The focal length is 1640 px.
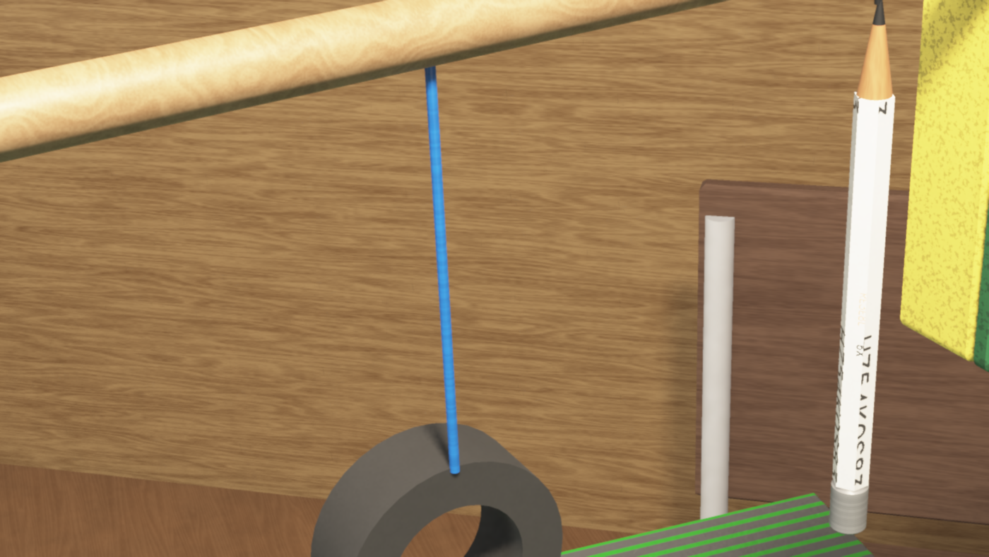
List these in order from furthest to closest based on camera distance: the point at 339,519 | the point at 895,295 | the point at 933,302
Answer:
the point at 895,295 → the point at 933,302 → the point at 339,519

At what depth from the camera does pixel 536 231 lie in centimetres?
232.1

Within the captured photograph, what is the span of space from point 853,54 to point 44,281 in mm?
1295

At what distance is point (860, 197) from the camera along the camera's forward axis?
0.371 meters

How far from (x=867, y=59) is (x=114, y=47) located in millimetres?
2119

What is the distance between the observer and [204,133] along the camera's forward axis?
238.7cm

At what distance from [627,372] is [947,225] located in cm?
197.0

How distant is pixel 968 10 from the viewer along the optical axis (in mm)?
396

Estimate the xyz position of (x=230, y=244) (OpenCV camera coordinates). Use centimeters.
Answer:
(-39.6, -5.1, 245.9)

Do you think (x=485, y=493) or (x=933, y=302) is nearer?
(x=485, y=493)

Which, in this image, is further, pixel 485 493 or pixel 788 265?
pixel 788 265

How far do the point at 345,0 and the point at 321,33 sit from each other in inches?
78.44

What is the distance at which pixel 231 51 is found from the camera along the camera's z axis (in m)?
0.277

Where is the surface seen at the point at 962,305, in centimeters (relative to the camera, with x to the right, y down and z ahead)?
(12.1, 0.7, 42.4)

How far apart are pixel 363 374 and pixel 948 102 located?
2.123 m

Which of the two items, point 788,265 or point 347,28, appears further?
point 788,265

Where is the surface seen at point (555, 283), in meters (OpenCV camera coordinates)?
(0.088, 0.008, 2.350)

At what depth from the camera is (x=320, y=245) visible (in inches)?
95.29

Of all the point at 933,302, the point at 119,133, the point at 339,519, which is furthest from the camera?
the point at 933,302

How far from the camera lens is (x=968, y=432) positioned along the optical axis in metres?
1.578

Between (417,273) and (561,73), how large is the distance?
38.8 cm

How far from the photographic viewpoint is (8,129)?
26.0cm

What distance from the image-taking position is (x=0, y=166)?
2.502m
